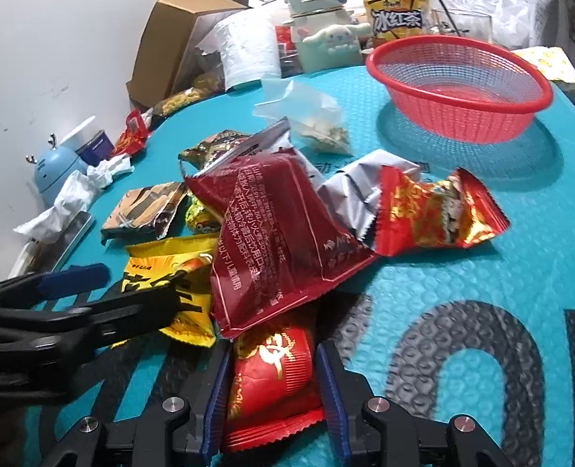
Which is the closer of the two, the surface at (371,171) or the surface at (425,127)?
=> the surface at (371,171)
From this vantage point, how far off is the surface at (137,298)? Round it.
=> 4 inches
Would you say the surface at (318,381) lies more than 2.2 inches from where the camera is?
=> yes
